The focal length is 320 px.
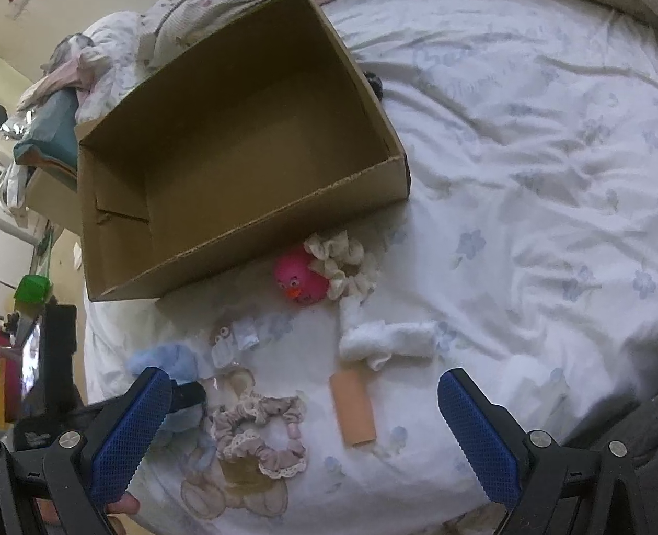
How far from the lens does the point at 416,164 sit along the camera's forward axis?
0.871 feet

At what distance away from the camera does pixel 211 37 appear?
21.3 cm

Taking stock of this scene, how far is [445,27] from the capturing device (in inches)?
12.43

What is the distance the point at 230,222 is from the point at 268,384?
16.0cm

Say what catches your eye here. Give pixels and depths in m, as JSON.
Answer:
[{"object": "peach sponge", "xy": [354, 412], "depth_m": 0.198}, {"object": "pink rubber duck", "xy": [301, 277], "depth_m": 0.228}, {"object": "white sock", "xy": [388, 344], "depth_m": 0.187}, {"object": "green tub", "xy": [31, 290], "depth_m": 1.381}, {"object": "cream scrunchie", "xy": [339, 262], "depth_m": 0.231}, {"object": "pink frilly scrunchie", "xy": [262, 434], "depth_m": 0.215}]

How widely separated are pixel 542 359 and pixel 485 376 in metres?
0.041

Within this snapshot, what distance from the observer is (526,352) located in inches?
6.91

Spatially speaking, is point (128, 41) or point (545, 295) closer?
point (545, 295)

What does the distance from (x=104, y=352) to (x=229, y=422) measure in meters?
0.238

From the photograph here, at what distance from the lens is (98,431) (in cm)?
6.3

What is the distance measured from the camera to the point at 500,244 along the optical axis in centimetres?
20.7

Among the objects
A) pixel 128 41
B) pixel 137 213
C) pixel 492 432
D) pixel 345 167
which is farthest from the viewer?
pixel 128 41

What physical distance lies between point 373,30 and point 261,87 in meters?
0.211

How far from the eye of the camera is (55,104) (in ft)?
1.541

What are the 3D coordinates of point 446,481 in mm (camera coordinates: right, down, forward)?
(77, 133, 161)

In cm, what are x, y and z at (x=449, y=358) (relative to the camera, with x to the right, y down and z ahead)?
(7.9, 5.8, 19.4)

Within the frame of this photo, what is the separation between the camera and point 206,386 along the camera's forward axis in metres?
0.253

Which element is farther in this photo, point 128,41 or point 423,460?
point 128,41
